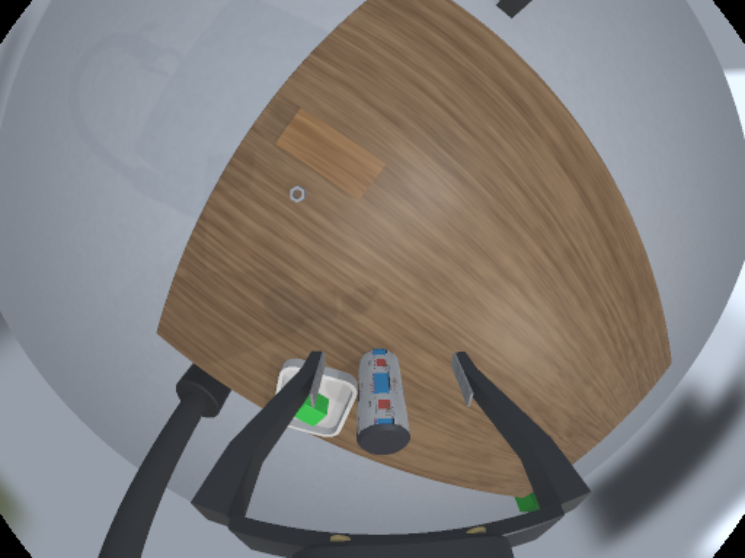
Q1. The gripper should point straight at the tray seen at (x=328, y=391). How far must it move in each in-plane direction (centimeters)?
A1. 7.7 to the left, 17.8 down

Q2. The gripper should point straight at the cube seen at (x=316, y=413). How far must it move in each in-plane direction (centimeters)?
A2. 8.9 to the left, 18.9 down

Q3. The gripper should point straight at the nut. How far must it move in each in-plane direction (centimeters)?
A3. 9.6 to the left, 9.4 up

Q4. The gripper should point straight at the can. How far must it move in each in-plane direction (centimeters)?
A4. 0.1 to the left, 10.2 down

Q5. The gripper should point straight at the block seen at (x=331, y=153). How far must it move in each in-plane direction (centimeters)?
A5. 5.0 to the left, 13.3 up

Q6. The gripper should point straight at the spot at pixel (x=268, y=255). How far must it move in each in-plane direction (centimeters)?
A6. 13.3 to the left, 2.7 up

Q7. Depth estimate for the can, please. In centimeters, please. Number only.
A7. 25.2

